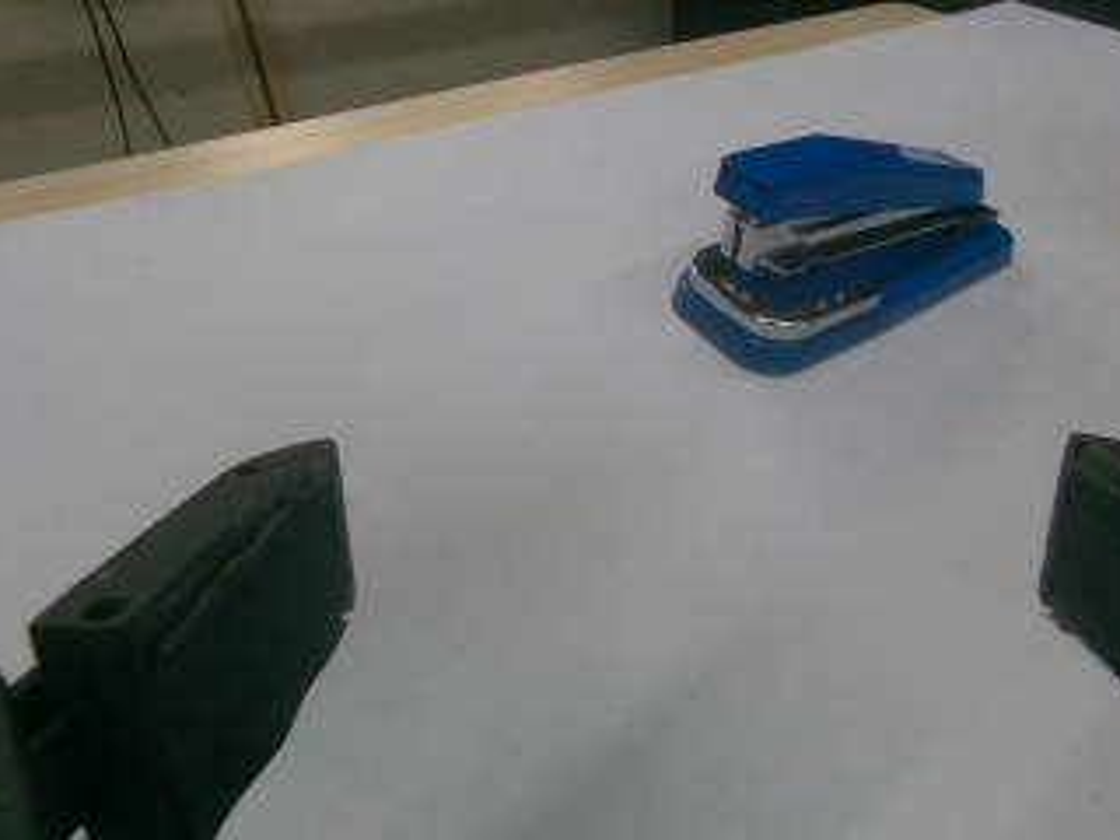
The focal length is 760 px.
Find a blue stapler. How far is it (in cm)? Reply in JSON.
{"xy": [862, 232], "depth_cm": 25.7}
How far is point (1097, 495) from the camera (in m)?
0.082
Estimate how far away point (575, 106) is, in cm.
39.7
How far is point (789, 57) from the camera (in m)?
0.459
